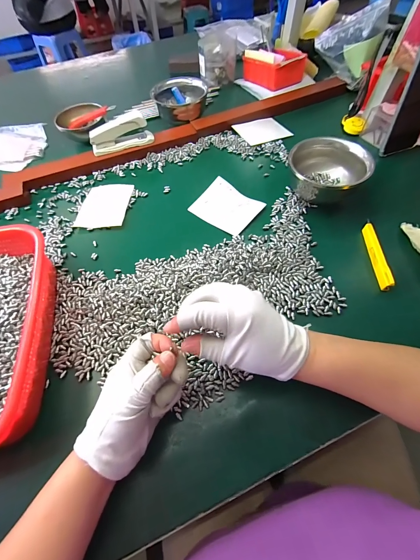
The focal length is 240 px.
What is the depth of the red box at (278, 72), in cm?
61.3
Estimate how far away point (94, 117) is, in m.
0.53
